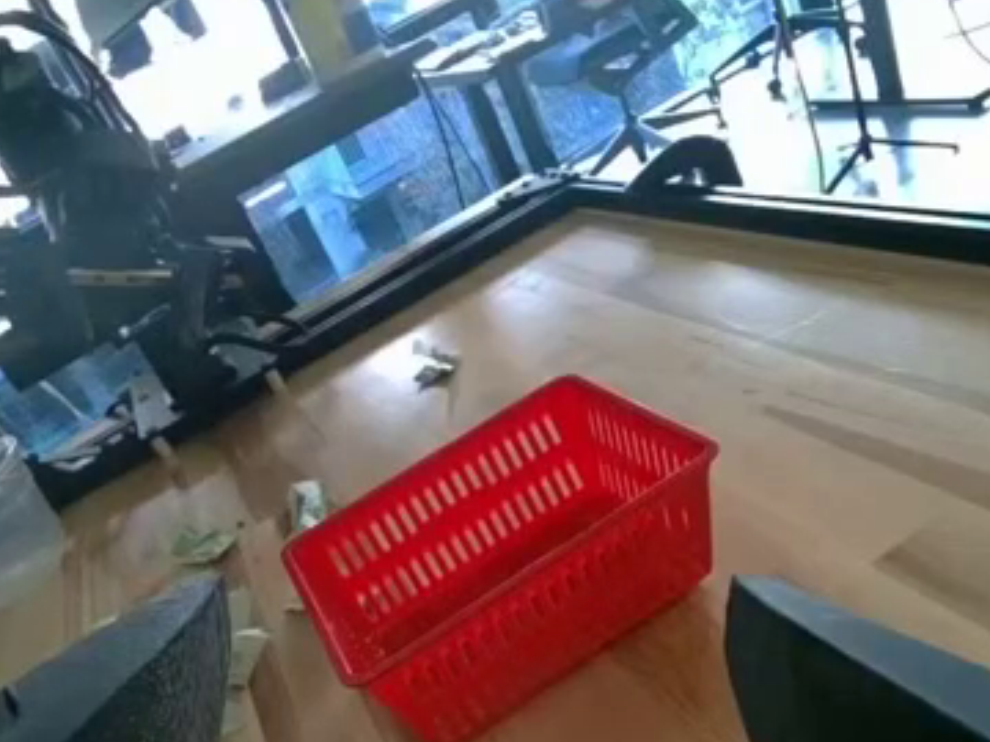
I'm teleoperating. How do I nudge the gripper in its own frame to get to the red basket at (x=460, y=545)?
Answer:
Right: 0.017 m, down: 0.122 m, forward: 0.264 m.
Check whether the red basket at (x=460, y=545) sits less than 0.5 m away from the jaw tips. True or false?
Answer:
True.
